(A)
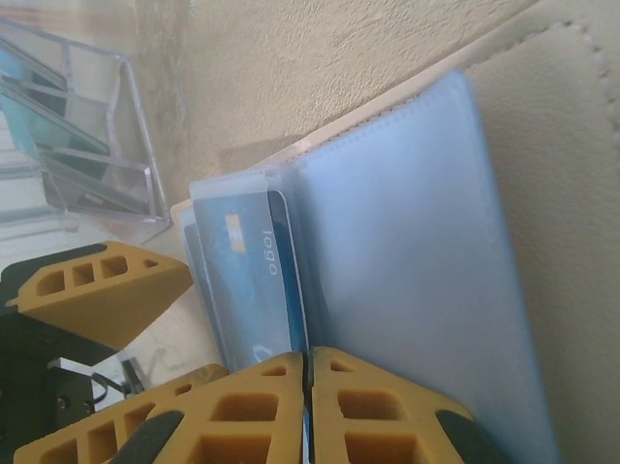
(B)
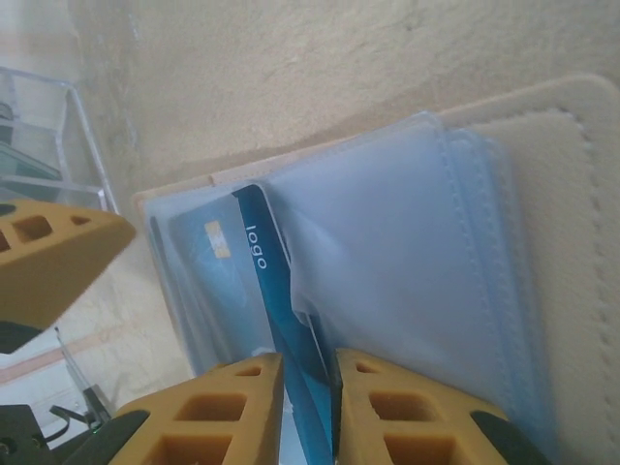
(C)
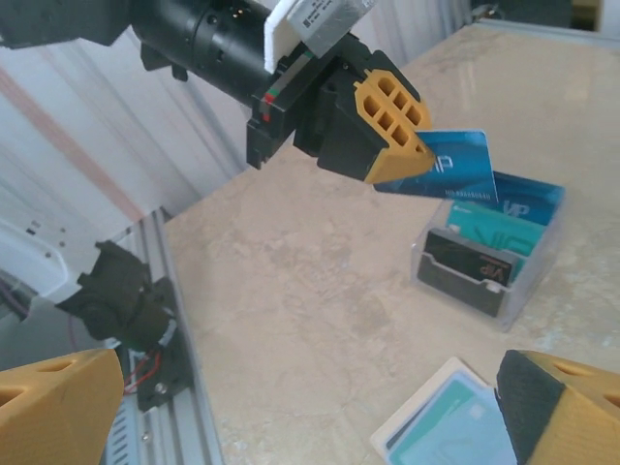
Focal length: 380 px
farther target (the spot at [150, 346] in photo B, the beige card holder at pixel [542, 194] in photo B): spot at [150, 346] in photo B
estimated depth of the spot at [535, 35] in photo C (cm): 64
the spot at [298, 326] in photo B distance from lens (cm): 10
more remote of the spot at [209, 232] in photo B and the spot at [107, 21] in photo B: spot at [107, 21] in photo B
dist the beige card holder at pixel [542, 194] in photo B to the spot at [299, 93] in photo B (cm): 5
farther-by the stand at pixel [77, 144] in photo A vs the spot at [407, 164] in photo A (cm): 12
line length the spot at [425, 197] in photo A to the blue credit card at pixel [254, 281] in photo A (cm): 6
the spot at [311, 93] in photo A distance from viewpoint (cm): 9
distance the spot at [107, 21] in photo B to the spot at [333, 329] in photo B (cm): 15
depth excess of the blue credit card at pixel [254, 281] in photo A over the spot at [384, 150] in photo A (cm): 3
